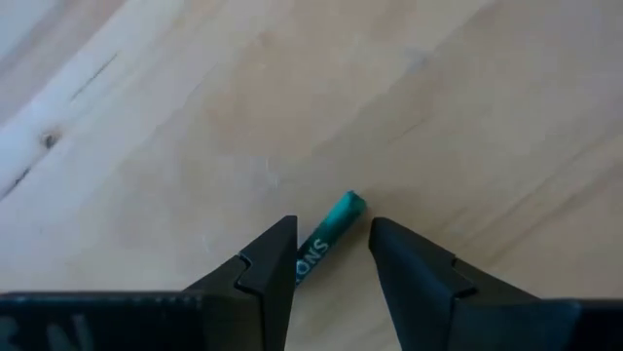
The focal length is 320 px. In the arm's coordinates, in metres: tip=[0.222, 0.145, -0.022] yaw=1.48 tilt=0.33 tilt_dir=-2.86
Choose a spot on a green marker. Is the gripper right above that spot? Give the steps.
Green marker: at (331, 232)
Spot straight below the gripper: (342, 233)
Error right in the picture ≈ -0.002 m
Error up in the picture ≈ 0.003 m
Picture right, in the arm's axes = (cos(yaw), sin(yaw)) = (cos(1.48), sin(1.48)) = (0.091, 0.996)
Picture up, in the arm's axes = (-sin(yaw), cos(yaw)) = (-0.996, 0.091)
Move = error right * picture right + error up * picture up = -0.002 * (0.091, 0.996) + 0.003 * (-0.996, 0.091) = (-0.003, -0.002) m
New position = tip + move = (0.222, 0.145) + (-0.003, -0.002) = (0.219, 0.143) m
Length of the move = sqrt((-0.003)^2 + (-0.002)^2) = 0.004 m
Lined up (within 0.02 m)? 0.004 < 0.02, so yes
